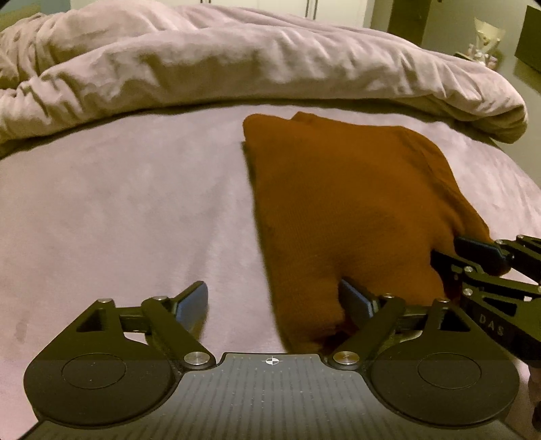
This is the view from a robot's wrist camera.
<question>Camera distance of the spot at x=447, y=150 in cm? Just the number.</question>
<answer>34.0</answer>
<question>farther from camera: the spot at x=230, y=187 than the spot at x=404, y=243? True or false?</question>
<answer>true</answer>
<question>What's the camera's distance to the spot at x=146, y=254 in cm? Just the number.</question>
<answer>19.2</answer>
